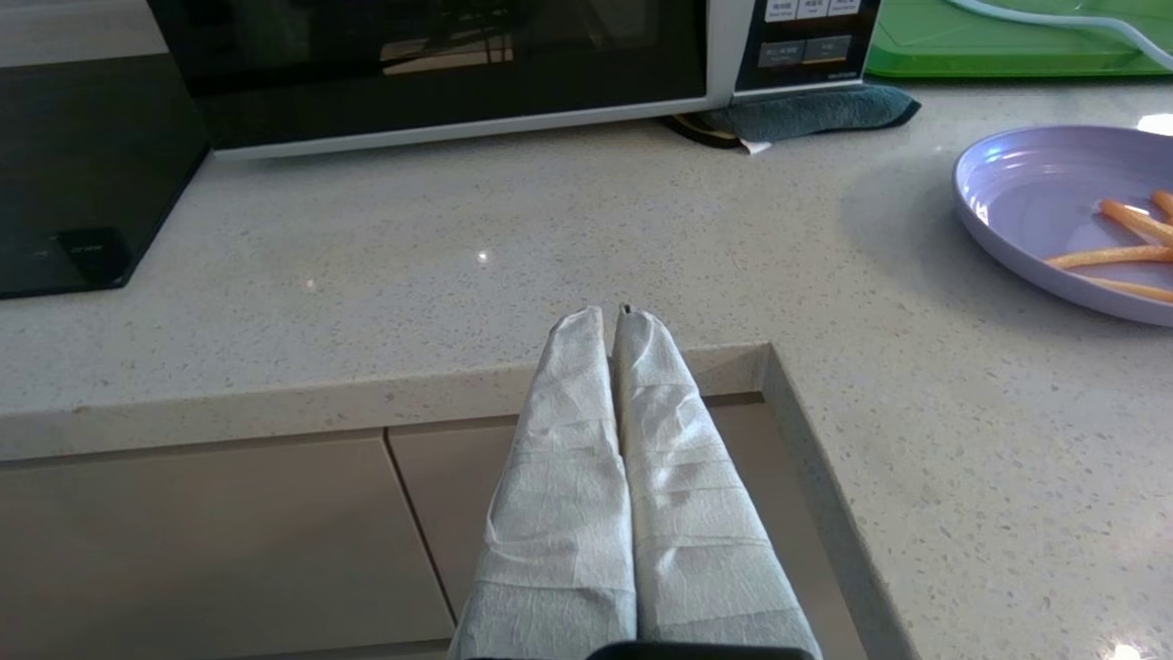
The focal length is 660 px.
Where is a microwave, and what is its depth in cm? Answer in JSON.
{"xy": [317, 74], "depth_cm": 43.9}
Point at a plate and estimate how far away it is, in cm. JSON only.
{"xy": [1036, 173], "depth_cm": 41.8}
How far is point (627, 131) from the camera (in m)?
0.510
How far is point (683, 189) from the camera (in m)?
0.445
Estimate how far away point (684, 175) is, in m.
0.458
